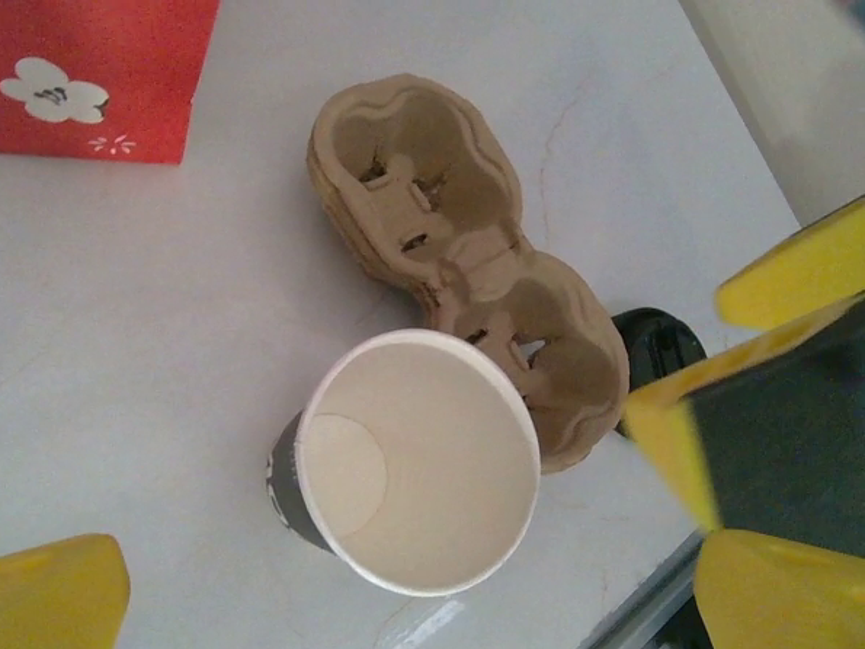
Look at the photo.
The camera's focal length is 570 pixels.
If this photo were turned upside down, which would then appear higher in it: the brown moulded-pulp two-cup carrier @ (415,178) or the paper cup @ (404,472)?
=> The paper cup.
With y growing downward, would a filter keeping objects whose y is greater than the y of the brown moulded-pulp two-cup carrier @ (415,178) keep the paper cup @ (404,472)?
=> Yes.
